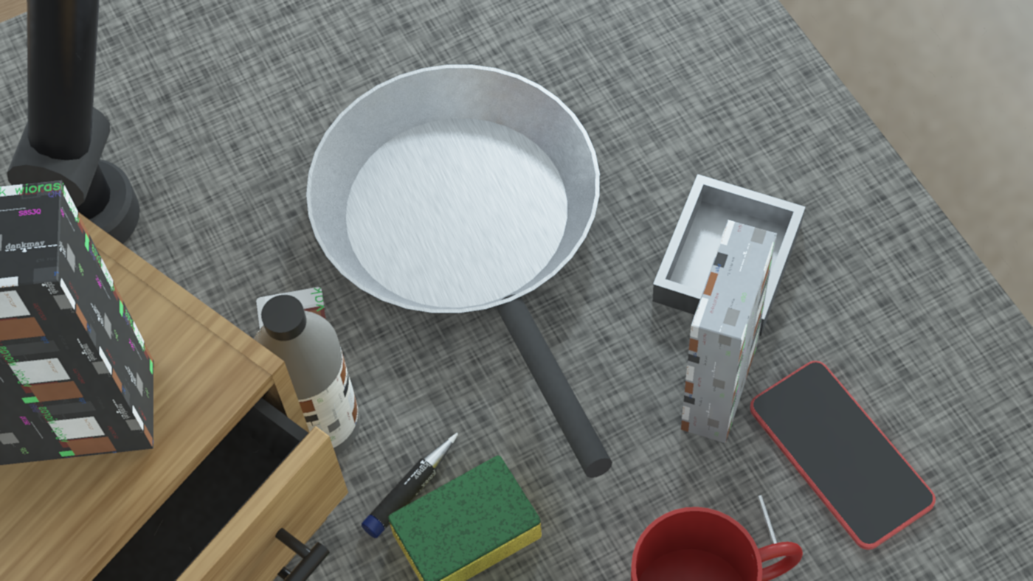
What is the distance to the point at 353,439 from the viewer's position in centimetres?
134.3

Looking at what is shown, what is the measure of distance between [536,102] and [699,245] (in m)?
0.185

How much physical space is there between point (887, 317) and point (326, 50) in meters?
0.545

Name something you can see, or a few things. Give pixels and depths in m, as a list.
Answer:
- box (726, 329): 1.180 m
- bottle (312, 367): 1.221 m

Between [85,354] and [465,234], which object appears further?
[465,234]

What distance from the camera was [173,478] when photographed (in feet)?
3.532

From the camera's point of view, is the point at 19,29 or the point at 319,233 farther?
the point at 19,29

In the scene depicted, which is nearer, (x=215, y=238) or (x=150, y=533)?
(x=150, y=533)

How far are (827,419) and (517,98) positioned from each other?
0.380 meters

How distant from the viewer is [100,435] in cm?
106.1

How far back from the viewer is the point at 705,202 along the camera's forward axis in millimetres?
1432

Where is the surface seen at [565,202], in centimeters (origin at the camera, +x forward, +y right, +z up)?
(143.7, 4.1, 7.4)

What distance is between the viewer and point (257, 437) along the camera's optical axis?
1.196 meters

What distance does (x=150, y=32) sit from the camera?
1547 mm

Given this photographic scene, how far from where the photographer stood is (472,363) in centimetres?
137.2

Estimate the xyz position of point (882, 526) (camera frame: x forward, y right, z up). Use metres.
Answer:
(1.283, 0.274, -0.177)

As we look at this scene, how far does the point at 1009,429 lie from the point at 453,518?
436mm

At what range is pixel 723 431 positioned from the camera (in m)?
1.312
